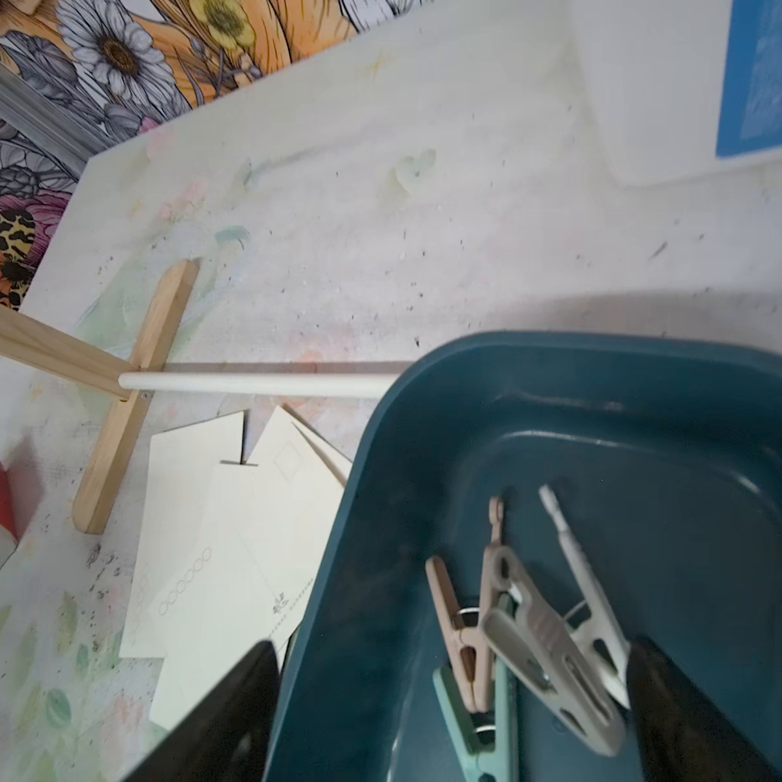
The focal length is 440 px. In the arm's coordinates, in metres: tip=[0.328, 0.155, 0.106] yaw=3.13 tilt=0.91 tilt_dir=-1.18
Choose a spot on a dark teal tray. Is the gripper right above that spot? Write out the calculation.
Dark teal tray: pixel (753, 506)
Going straight down, the gripper lands at: (539, 631)
Gap right in the image: about 0.075 m
Gap up in the image: about 0.040 m
Image right, in the arm's axes = (cos(yaw), sin(yaw)) = (cos(3.13), sin(3.13)) = (-1.000, 0.012)
Image up, in the arm's axes = (-sin(yaw), cos(yaw)) = (-0.012, -1.000)
Move = gap right * image right + gap up * image up = 0.075 * (-1.000, 0.012) + 0.040 * (-0.012, -1.000) = (-0.075, -0.039) m
Goal = tip + move = (0.328, 0.155) + (-0.075, -0.039) = (0.253, 0.116) m
Distance to move = sqrt((-0.075)^2 + (-0.039)^2) = 0.085 m
Lined up (within 0.02 m)? 0.085 >= 0.02, so no
